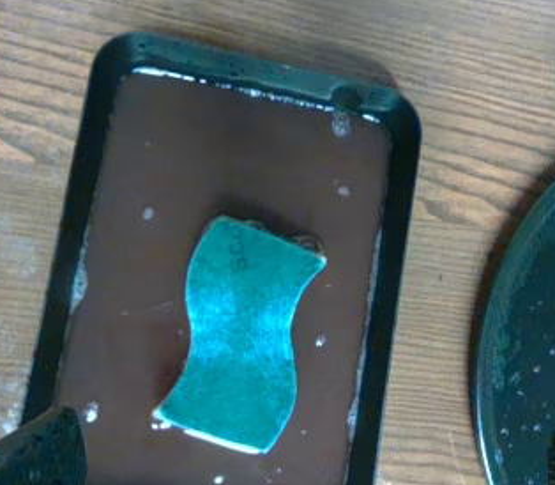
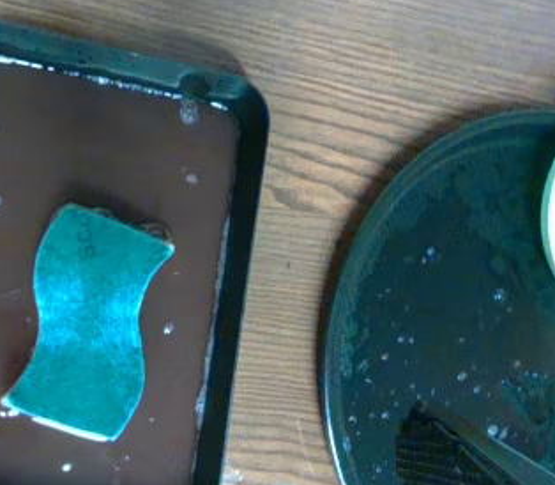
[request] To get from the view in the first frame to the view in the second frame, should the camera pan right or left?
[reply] right
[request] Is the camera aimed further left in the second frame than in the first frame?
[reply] no
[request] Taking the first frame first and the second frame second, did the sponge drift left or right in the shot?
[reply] left
